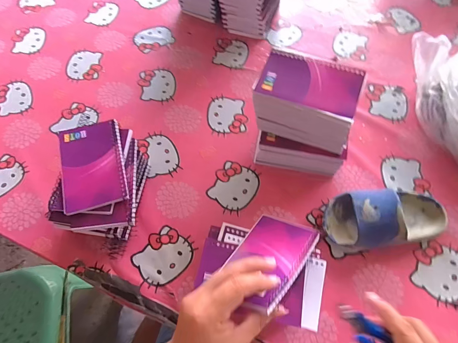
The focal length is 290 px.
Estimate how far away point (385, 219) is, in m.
0.39
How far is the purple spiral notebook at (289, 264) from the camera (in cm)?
33.7
